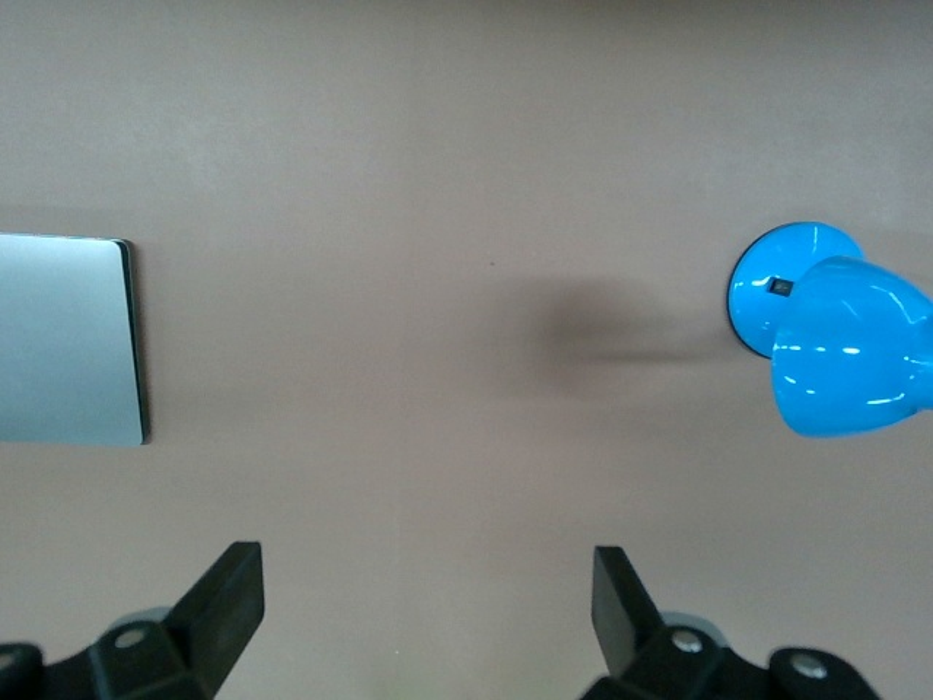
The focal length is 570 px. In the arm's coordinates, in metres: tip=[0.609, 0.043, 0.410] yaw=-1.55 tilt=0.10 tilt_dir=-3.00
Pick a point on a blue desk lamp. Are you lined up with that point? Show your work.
Blue desk lamp: at (824, 312)
Spot straight below the gripper: (450, 324)
Error right in the image: about 0.231 m
Error up in the image: about 0.043 m
Image right, in the arm's axes = (cos(yaw), sin(yaw)) = (cos(-1.55), sin(-1.55)) = (0.021, -1.000)
Image up, in the arm's axes = (-sin(yaw), cos(yaw)) = (1.000, 0.021)
Move = error right * image right + error up * image up = 0.231 * (0.021, -1.000) + 0.043 * (1.000, 0.021) = (0.048, -0.230) m
Goal = tip + move = (0.609, 0.043) + (0.048, -0.230) = (0.657, -0.187) m
Length of the move = sqrt(0.048^2 + (-0.230)^2) = 0.235 m
Lined up (within 0.02 m)? 0.235 >= 0.02, so no
